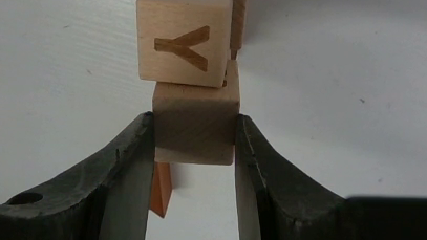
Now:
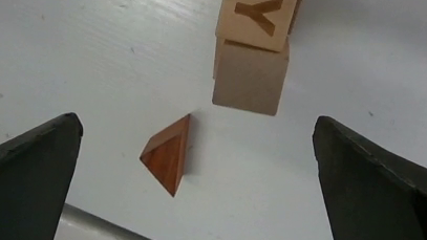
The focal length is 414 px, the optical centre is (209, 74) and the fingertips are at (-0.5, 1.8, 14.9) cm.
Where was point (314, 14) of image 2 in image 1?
[278, 2]
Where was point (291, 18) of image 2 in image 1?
[228, 42]
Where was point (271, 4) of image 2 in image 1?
[196, 35]
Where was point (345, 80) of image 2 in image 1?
[327, 69]
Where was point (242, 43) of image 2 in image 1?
[174, 83]
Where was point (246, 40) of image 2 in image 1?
[176, 79]
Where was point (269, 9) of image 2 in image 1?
[195, 42]
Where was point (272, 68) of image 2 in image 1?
[215, 105]
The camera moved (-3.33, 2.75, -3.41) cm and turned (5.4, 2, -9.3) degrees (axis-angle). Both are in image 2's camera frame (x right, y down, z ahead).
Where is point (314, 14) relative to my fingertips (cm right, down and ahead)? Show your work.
Match in image 1: (278, 2)
Lens distortion: small
Without the rotation = (278, 2) rotated by (-5.4, -2, 9.3) degrees = (270, 52)
Disparity in x = 270 - 314 = -44 px
Pixels from centre = 270 - 209 = 61 px
Depth = (focal length · move right - pixels from centre · move ahead) / disparity = (414 · (-3.33) - 61 · (-3.41)) / (-44) = (-1378.62 - (-208.01)) / (-44) = -1170.61 / (-44) = 26.6 cm
Right of the camera = (x - centre x) · depth / focal length = (314 - 209) · 26.6 / 414 = 6.7 cm
Down from the camera = (y - centre y) · depth / focal length = (14 - 74) · 26.6 / 414 = -3.9 cm
Offset = (right, down, depth) - fingertips = (6.7, -3.9, 26.6) - (-0.5, 1.8, 14.9) = (7.2, -5.7, 11.7) cm
If I closed now, would that point be between the fingertips? no
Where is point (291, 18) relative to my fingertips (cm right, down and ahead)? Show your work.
Match in image 1: (228, 42)
Lens distortion: small
Without the rotation = (228, 42) rotated by (-5.4, -2, 9.3) degrees = (215, 83)
Disparity in x = 215 - 291 = -76 px
Pixels from centre = 215 - 209 = 6 px
Depth = (focal length · move right - pixels from centre · move ahead) / disparity = (414 · (-3.33) - 6 · (-3.41)) / (-76) = (-1378.62 - (-20.46)) / (-76) = -1358.16 / (-76) = 17.9 cm
Right of the camera = (x - centre x) · depth / focal length = (291 - 209) · 17.9 / 414 = 3.5 cm
Down from the camera = (y - centre y) · depth / focal length = (18 - 74) · 17.9 / 414 = -2.4 cm
Offset = (right, down, depth) - fingertips = (3.5, -2.4, 17.9) - (-0.5, 1.8, 14.9) = (4.0, -4.2, 3.0) cm
If I closed now, would that point be between the fingertips? no
